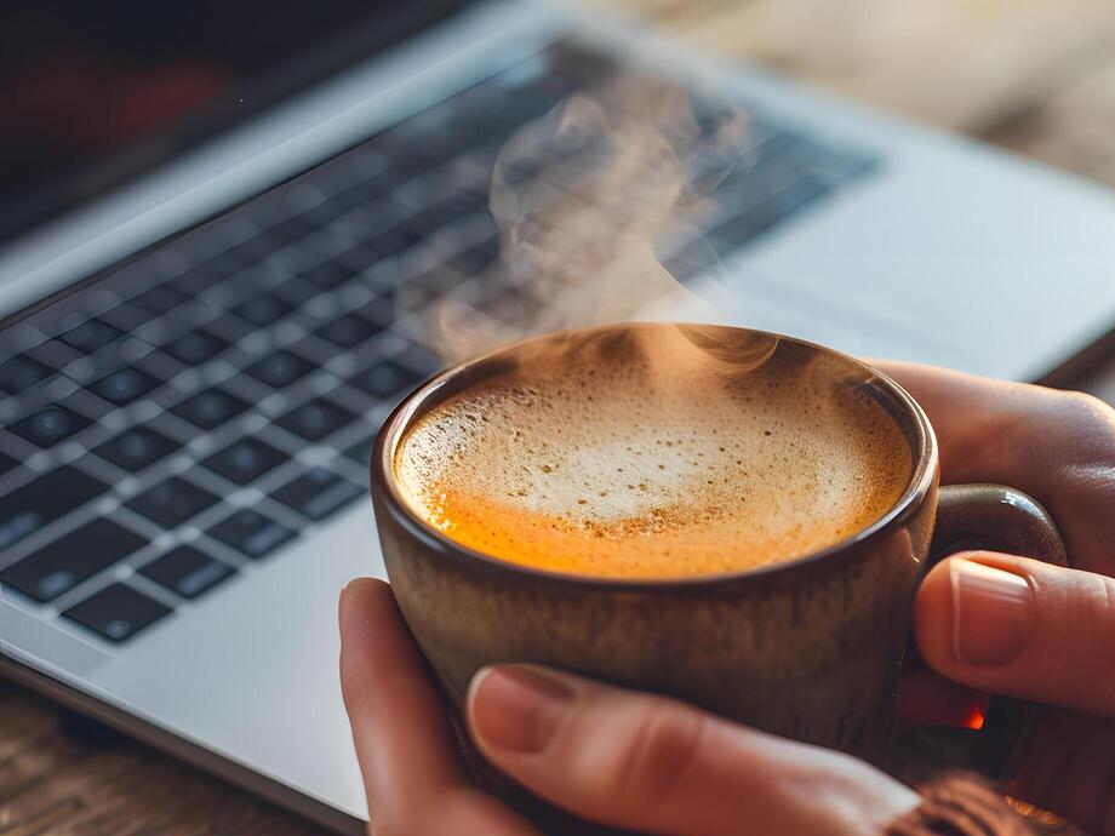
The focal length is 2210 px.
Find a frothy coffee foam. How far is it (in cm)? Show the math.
Position in the image: (650, 471)
Opposite edges: (399, 471), (905, 471)
Size in pixels = 905 - 399 = 506 px
Real size: about 8.6 cm
Distance = focal length * real size / size in pixels = 2210 * 8.6 / 506 = 37.6 cm
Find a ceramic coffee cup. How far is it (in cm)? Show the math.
Position in the image: (719, 620)
Opposite edges: (404, 613), (1059, 550)
Size in pixels = sqrt((1059 - 404)^2 + (613 - 550)^2) = 658 px
Real size: about 9.9 cm
Distance = focal length * real size / size in pixels = 2210 * 9.9 / 658 = 33.3 cm
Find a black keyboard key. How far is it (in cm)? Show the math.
Position in the image: (116, 612)
Opposite edges: (64, 616), (169, 610)
Size in pixels = sqrt((169 - 64)^2 + (616 - 610)^2) = 105 px
Real size: about 2.0 cm
Distance = focal length * real size / size in pixels = 2210 * 2.0 / 105 = 42.1 cm
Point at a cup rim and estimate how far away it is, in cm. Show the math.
Position in the image: (612, 582)
Opposite edges: (371, 477), (933, 474)
Size in pixels = sqrt((933 - 371)^2 + (477 - 474)^2) = 562 px
Real size: about 8.6 cm
Distance = focal length * real size / size in pixels = 2210 * 8.6 / 562 = 33.8 cm
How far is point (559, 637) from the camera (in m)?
0.317
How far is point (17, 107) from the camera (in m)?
0.517
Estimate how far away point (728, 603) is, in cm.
31.4
